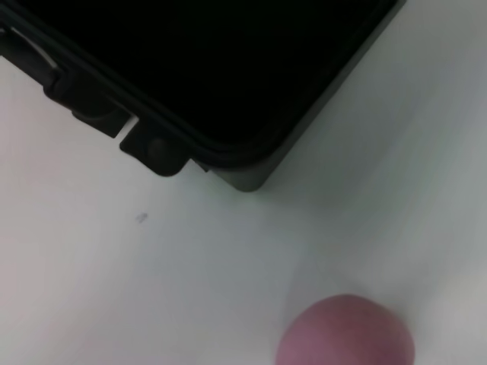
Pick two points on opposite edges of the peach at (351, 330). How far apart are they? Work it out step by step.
Actual size: about 5.4 cm
Edges: (287, 330), (408, 330)
Apparent size = 408 - 287 = 121 px
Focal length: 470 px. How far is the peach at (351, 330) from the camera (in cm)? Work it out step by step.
Distance from the camera = focal length * actual size / apparent size = 470 * 5.4 / 121 = 21.0 cm
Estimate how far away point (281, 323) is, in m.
0.22
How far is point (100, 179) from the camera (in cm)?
24.3
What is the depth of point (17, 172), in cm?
24.6
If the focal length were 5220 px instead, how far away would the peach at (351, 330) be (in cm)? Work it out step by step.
Distance from the camera = focal length * actual size / apparent size = 5220 * 5.4 / 121 = 233.0 cm
